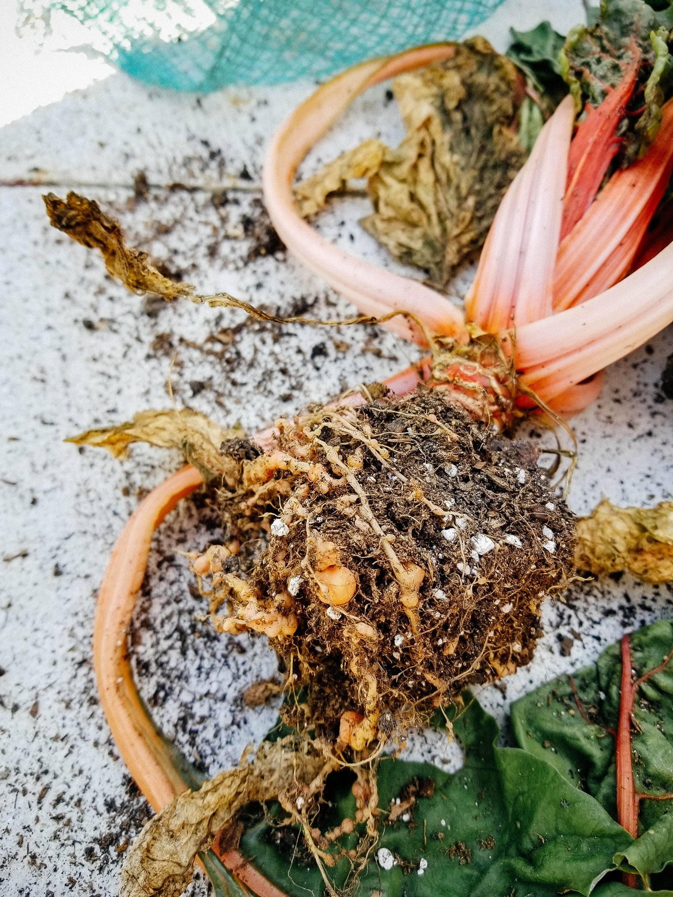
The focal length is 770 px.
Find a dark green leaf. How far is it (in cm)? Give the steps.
Pixel: (464, 829)
Edges: (240, 848), (620, 826)
Size in pixels = √((620 - 240)² + (848 - 826)²) = 381 px
True size ≈ 10.8 cm
Depth = focal length × true size / size in pixels = 770 × 10.8 / 381 = 21.8 cm
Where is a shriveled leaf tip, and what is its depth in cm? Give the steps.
Pixel: (109, 245)
Edges: (48, 194), (177, 297)
Size in pixels = √((177 - 48)² + (297 - 194)²) = 165 px
True size ≈ 4.8 cm
Depth = focal length × true size / size in pixels = 770 × 4.8 / 165 = 22.4 cm
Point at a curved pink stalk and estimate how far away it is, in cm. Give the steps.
Pixel: (311, 243)
Edges: (321, 87), (405, 337)
Size in pixels = √((405 - 321)² + (337 - 87)²) = 264 px
True size ≈ 9.4 cm
Depth = focal length × true size / size in pixels = 770 × 9.4 / 264 = 27.4 cm
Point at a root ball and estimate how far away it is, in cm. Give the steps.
Pixel: (391, 557)
Edges: (213, 616), (563, 503)
Size in pixels = √((563 - 213)² + (616 - 503)²) = 368 px
True size ≈ 9.9 cm
Depth = focal length × true size / size in pixels = 770 × 9.9 / 368 = 20.7 cm
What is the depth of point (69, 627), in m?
0.252
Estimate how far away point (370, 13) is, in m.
0.301
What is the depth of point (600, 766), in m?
0.224
